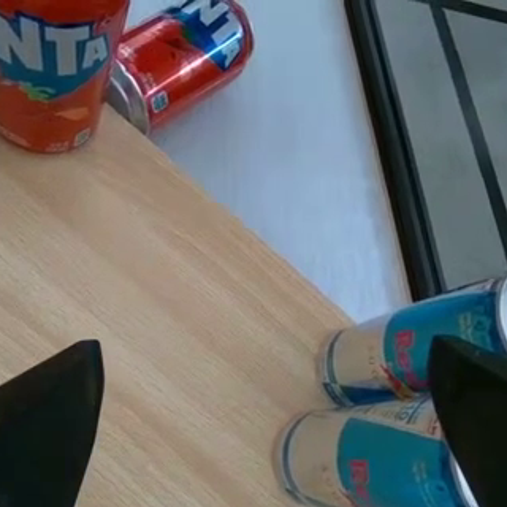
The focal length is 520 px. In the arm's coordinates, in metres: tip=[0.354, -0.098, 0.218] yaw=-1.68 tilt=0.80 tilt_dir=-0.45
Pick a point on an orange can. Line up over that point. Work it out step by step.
Orange can: at (48, 67)
Spot straight below the gripper: (119, 442)
Offset right in the picture ≈ -0.059 m
Offset up in the picture ≈ 0.147 m
Picture right, in the arm's axes = (cos(yaw), sin(yaw)) = (cos(-1.68), sin(-1.68)) = (-0.109, -0.994)
Picture up, in the arm's axes = (-sin(yaw), cos(yaw)) = (0.994, -0.109)
Move = offset right · picture right + offset up · picture up = -0.059 · (-0.109, -0.994) + 0.147 · (0.994, -0.109) = (0.153, 0.043) m
New position = tip + move = (0.354, -0.098) + (0.153, 0.043) = (0.507, -0.055) m
Distance to move = √(0.153² + 0.043²) = 0.159 m
Lined up already (within 0.02 m)? 0.159 ≥ 0.02, so no
